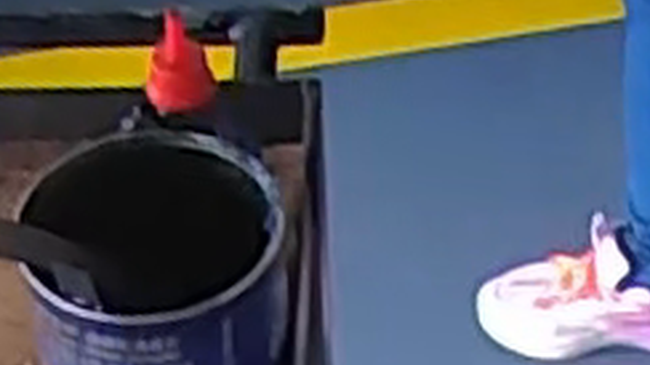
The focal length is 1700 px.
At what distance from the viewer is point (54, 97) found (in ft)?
2.608

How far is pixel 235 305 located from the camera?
24.13 inches

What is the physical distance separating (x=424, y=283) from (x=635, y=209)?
0.730 ft

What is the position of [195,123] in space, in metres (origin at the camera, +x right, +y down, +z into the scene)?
(-0.051, -0.023, 0.667)

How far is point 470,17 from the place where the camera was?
2.112 m

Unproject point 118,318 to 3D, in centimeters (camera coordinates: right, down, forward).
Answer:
(-7.3, 4.8, 59.9)

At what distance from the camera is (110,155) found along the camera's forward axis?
66.9 cm

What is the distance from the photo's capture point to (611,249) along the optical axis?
1.699 m

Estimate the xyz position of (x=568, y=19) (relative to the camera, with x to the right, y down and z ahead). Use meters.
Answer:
(0.298, -0.200, 2.142)

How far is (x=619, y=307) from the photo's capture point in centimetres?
172.6

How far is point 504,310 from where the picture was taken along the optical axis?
5.735 ft

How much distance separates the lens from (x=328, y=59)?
208.1cm

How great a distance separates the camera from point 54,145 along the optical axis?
2.613ft

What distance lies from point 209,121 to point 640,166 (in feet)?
3.343
